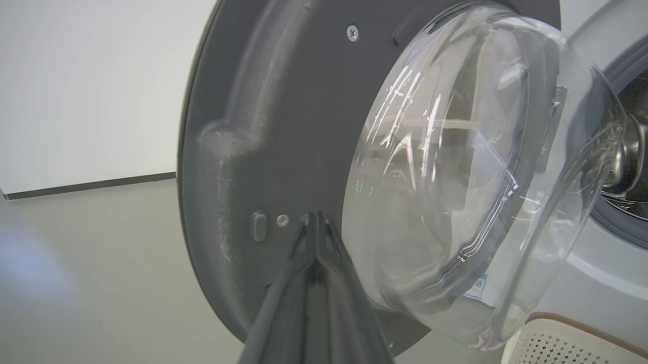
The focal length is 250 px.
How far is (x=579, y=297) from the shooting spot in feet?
1.358

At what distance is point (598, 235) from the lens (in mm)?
374

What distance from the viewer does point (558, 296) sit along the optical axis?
1.432 ft

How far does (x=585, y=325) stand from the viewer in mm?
406

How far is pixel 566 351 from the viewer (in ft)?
1.369

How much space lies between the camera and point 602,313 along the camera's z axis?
39.8 centimetres

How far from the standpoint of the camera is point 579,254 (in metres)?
0.392

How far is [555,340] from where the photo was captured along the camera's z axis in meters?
0.424
